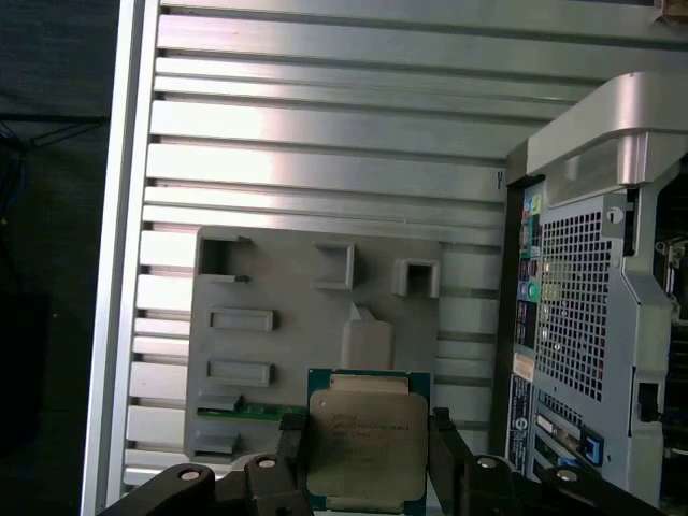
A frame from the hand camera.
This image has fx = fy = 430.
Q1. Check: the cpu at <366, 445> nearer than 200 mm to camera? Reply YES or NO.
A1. YES.

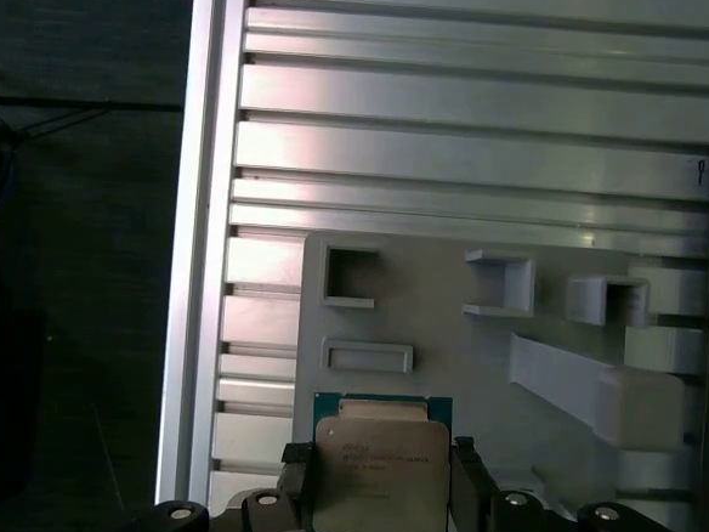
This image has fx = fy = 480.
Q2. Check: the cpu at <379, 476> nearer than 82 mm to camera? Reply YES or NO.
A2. NO.

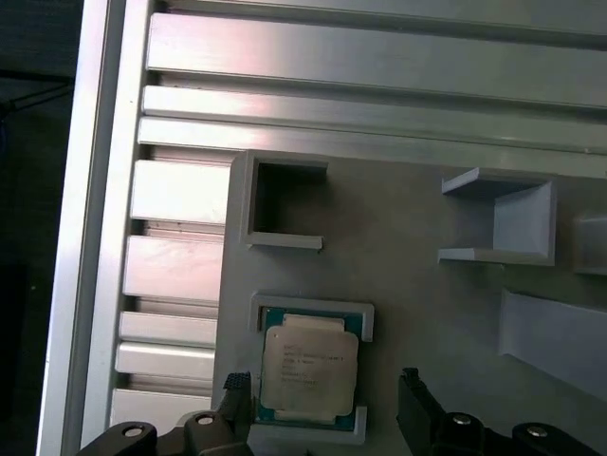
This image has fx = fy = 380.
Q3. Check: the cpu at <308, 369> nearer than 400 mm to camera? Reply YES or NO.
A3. YES.

